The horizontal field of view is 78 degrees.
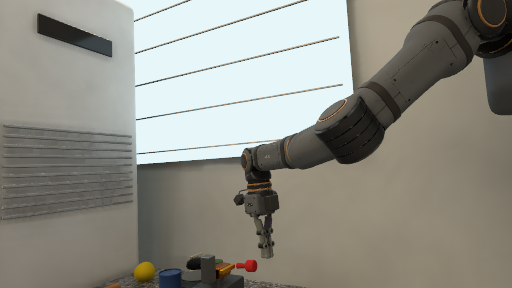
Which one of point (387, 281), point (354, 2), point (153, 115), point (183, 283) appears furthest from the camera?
point (153, 115)

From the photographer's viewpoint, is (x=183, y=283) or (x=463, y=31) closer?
(x=463, y=31)

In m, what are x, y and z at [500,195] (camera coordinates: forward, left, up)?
(0.970, -0.755, -0.159)

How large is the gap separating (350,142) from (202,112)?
41.84 inches

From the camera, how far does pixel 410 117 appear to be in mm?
1099

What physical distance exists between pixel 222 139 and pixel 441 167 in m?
0.852

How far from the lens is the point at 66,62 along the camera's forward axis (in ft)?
3.649

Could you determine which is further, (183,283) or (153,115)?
(153,115)

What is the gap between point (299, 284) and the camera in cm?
125.9

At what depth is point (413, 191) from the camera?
3.555ft

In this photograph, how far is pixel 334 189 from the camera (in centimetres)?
121.2

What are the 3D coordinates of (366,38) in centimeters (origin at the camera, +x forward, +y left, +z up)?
(118.3, -41.6, 39.8)

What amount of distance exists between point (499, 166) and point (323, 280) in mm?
716

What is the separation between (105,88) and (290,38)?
0.764 metres

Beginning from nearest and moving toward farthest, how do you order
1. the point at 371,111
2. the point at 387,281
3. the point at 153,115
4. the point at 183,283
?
1. the point at 371,111
2. the point at 183,283
3. the point at 387,281
4. the point at 153,115

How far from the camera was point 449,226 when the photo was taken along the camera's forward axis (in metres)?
1.029

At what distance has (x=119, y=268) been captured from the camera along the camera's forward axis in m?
1.230

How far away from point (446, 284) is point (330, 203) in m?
0.447

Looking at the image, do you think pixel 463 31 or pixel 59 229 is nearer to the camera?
pixel 463 31

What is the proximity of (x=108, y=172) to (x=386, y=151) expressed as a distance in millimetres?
1047

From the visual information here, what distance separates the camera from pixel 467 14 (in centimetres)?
51.5

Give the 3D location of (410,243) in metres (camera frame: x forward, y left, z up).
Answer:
(1.080, -0.531, -0.342)

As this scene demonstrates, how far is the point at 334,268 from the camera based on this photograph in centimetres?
119.7
